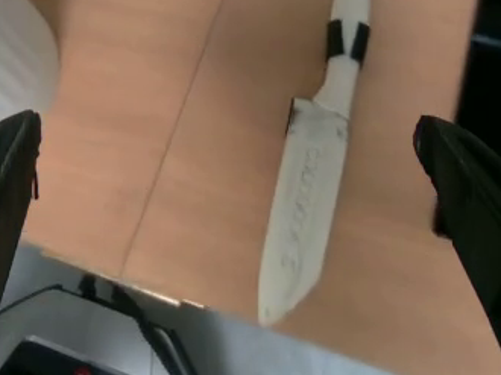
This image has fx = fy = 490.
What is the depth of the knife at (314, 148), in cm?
34.8
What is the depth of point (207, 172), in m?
0.37
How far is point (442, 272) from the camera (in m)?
0.33
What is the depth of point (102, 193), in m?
0.38
